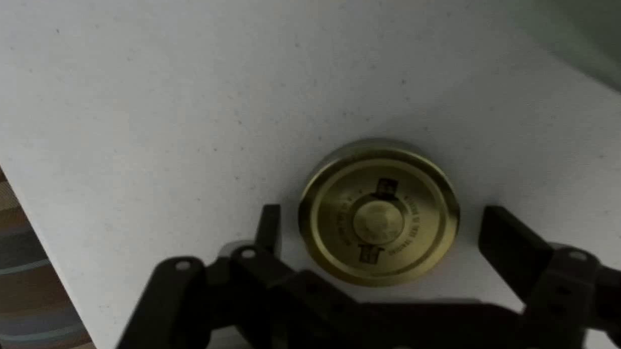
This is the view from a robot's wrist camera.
From this vantage point, how far off is the point at (550,240)? [centimetres] No need to be exact. 16 centimeters
How far away from the viewer does the lid at (379,221) sit? [centimetres] No need to be exact. 15 centimeters
From the camera, how far is the point at (352,100)? [centimetres] No need to be exact. 14 centimeters
The point at (550,88) is it farther from camera than the point at (168,155)? no
What depth does the camera see the point at (36,106) at? [centimetres] No need to be exact. 16 centimeters
distance camera the point at (248,97)
[centimetres] No need to be exact. 15 centimeters
